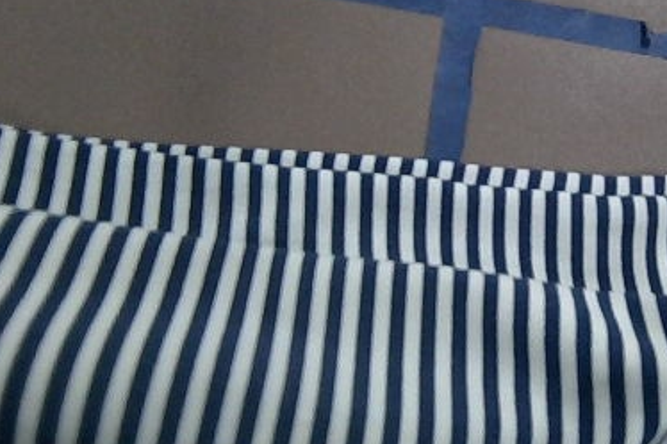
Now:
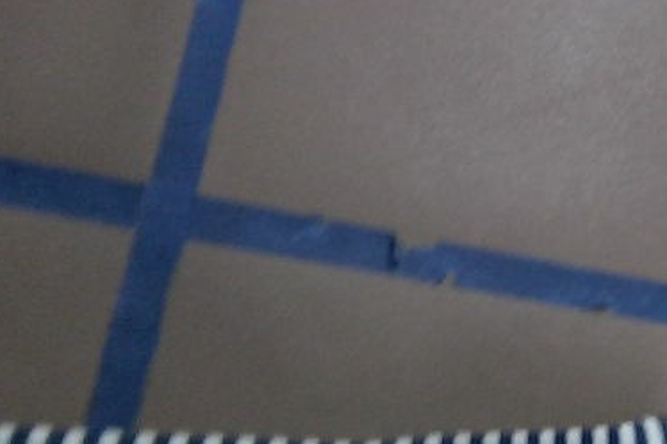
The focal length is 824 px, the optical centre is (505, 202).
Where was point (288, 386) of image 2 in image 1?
[574, 135]
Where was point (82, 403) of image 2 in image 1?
[420, 143]
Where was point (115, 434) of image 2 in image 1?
[449, 163]
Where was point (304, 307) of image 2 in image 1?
[579, 76]
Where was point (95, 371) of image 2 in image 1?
[427, 120]
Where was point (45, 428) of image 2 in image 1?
[396, 159]
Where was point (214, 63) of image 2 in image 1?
out of view
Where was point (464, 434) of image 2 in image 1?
out of view
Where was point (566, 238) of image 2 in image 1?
out of view
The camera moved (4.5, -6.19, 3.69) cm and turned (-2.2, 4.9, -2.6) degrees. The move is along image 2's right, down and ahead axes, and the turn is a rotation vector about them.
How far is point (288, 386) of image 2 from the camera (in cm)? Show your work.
In image 1: (574, 135)
Lens distortion: small
Corrected for the turn = (574, 135) rotated by (2.2, -4.9, 2.6) degrees = (507, 105)
Disparity in y = 105 - 386 = -281 px
Pixels from centre = 105 - 202 = -97 px
Depth = (focal length * move down - pixels from centre * move ahead) / disparity = (824 * (-6.19) - (-97) * 3.69) / (-281) = (-5100.56 - (-357.93)) / (-281) = -4742.63 / (-281) = 16.9 cm
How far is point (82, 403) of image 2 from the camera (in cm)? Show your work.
In image 1: (420, 143)
Lens distortion: small
Corrected for the turn = (420, 143) rotated by (2.2, -4.9, 2.6) degrees = (351, 105)
Disparity in y = 105 - 403 = -298 px
Pixels from centre = 105 - 202 = -97 px
Depth = (focal length * move down - pixels from centre * move ahead) / disparity = (824 * (-6.19) - (-97) * 3.69) / (-298) = (-5100.56 - (-357.93)) / (-298) = -4742.63 / (-298) = 15.9 cm
